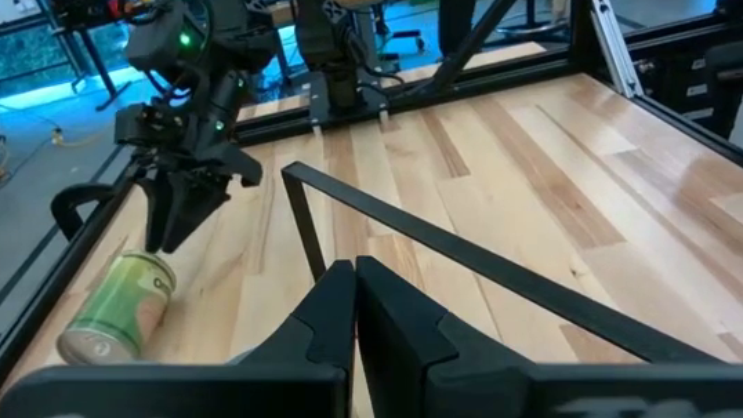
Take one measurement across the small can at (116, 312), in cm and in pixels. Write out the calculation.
True size ≈ 6.4 cm
Opposite edges: (91, 294), (149, 336)
Size in the image = √((149 − 91)² + (336 − 294)²) = 72 px
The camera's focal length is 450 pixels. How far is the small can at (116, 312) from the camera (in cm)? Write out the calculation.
Depth = focal length × true size / size in the image = 450 × 6.4 / 72 = 40.0 cm
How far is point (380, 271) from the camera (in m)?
0.096
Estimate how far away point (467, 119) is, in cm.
64.0
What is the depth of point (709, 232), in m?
0.370
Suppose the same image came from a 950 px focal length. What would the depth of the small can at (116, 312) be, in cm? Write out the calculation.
Depth = focal length × true size / size in the image = 950 × 6.4 / 72 = 84.4 cm
